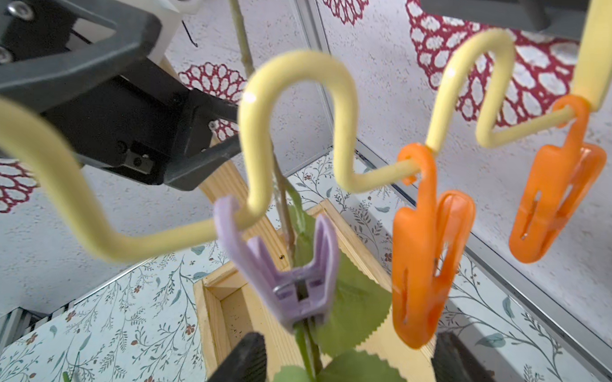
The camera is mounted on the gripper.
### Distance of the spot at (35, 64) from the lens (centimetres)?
13.5

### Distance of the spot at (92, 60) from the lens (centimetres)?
13.1

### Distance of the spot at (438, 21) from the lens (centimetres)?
31.1

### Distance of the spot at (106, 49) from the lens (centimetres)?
13.1

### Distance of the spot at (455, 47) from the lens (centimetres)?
30.6

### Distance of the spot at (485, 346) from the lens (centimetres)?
32.7

